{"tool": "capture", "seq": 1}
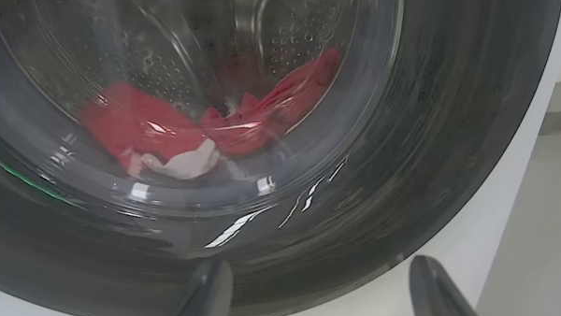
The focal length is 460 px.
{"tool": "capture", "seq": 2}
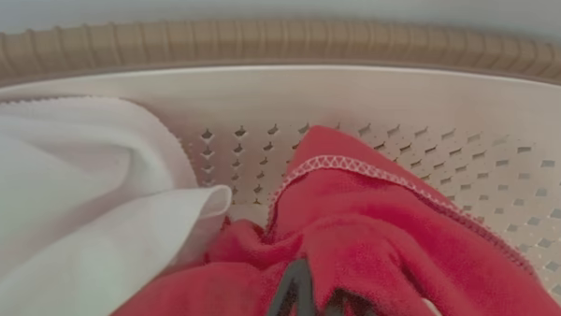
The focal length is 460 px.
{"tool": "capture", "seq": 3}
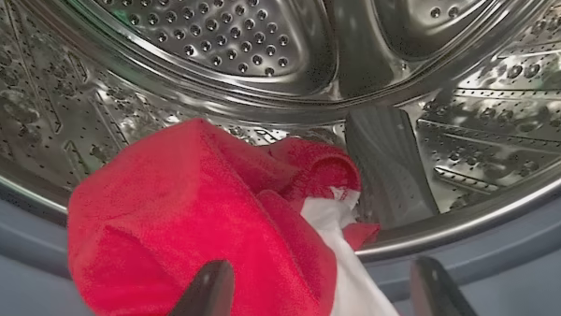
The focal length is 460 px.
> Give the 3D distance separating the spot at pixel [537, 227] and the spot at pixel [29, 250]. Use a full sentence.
In the real scene, the spot at pixel [537, 227] and the spot at pixel [29, 250] are separated by 206 mm, point to point.
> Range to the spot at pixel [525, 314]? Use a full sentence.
The camera sees the spot at pixel [525, 314] at a depth of 157 mm.
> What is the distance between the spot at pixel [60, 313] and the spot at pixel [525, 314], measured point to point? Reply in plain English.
Straight-line distance, the spot at pixel [60, 313] to the spot at pixel [525, 314]: 177 mm.
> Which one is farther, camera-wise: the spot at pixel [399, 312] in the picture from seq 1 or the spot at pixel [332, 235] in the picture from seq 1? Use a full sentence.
Of the spot at pixel [399, 312] in the picture from seq 1 and the spot at pixel [332, 235] in the picture from seq 1, the one farther from the camera is the spot at pixel [399, 312] in the picture from seq 1.
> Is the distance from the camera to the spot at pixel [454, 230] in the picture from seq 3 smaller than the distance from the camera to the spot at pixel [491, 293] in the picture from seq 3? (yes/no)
no
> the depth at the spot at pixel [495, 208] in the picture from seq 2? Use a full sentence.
Seen from the camera, the spot at pixel [495, 208] in the picture from seq 2 lies at a depth of 194 mm.
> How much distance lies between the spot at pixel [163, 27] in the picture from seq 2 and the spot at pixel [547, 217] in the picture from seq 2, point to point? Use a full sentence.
The vector from the spot at pixel [163, 27] in the picture from seq 2 to the spot at pixel [547, 217] in the picture from seq 2 has a length of 164 mm.
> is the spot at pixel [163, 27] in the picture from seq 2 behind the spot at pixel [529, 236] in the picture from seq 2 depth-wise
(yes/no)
no
